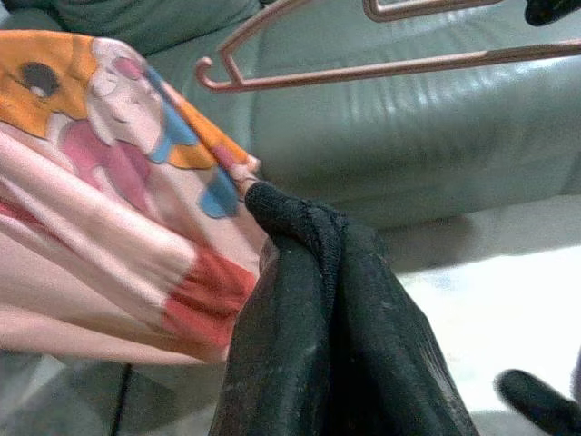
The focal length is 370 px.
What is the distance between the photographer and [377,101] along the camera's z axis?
0.51 m

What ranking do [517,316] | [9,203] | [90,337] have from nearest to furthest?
[9,203] → [90,337] → [517,316]

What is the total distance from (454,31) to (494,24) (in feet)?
0.17

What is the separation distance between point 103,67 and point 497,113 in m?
0.46

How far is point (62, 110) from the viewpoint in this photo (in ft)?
1.06

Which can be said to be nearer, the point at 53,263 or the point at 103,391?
the point at 53,263

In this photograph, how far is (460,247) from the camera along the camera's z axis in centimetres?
79.3

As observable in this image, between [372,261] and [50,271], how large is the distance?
396 millimetres

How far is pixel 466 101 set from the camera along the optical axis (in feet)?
1.58

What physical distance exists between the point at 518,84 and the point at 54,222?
0.55 meters

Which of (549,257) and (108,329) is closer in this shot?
(108,329)

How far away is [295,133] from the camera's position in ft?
1.77

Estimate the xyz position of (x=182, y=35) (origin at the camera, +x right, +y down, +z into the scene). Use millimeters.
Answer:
(-267, -433, 886)

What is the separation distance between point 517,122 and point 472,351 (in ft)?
1.36

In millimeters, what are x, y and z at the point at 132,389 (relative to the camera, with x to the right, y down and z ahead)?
(-379, 404, 862)

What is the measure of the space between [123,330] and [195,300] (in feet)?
0.31

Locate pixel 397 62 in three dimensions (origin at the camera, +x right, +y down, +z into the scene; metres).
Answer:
(0.153, -0.230, 0.550)

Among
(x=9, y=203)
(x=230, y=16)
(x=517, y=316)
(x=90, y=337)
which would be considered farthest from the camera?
(x=230, y=16)

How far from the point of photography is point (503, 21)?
0.52 metres

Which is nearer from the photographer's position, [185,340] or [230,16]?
[185,340]

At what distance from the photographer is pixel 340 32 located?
2.194ft

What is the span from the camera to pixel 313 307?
0.06m

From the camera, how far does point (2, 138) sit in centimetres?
29.1
